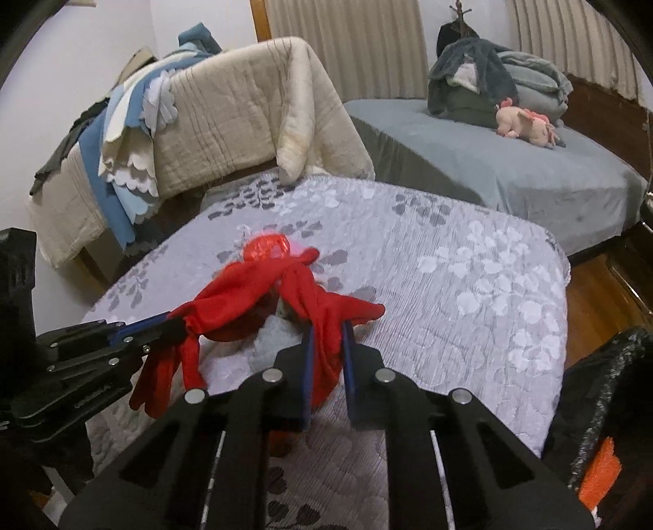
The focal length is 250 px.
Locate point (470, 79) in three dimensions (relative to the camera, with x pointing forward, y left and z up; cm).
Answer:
(81.1, -70.0, 92.5)

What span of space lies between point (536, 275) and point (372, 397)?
248 millimetres

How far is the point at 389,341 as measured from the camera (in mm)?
192

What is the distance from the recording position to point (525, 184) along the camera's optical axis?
0.461 metres

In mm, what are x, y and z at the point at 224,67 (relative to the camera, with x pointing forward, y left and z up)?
(333, 199, 384)

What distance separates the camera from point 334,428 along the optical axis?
148mm

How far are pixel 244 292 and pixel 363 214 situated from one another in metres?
0.222

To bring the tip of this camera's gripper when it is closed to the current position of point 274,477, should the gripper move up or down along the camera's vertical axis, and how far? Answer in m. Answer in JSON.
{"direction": "down", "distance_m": 0.106}

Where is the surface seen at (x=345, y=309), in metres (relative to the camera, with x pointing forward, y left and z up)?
(0.132, -0.010, -0.022)

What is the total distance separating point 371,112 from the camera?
1244 mm

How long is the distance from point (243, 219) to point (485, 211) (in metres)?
0.364

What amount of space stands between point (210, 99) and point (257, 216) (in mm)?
280

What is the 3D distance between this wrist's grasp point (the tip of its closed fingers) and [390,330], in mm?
89

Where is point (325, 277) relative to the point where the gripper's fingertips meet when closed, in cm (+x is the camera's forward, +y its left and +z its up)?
(12.9, 0.3, 2.6)

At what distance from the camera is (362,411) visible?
67mm

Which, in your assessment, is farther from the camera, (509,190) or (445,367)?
(509,190)

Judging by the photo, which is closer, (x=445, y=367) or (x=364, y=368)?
(x=364, y=368)

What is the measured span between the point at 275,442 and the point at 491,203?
56.5cm

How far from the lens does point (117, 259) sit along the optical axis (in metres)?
1.000

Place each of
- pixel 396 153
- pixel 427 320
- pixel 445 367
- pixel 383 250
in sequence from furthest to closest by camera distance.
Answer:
1. pixel 396 153
2. pixel 383 250
3. pixel 427 320
4. pixel 445 367

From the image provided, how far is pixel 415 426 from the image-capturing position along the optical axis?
55 mm

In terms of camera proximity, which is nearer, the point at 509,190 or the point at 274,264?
the point at 274,264

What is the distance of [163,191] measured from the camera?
0.479 metres

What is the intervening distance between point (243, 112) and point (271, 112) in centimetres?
5.8

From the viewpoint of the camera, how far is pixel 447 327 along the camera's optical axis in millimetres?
189

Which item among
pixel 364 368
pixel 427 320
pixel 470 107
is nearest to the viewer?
pixel 364 368

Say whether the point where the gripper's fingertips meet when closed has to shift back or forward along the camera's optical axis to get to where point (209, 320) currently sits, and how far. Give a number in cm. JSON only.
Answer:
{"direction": "forward", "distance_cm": 2.6}
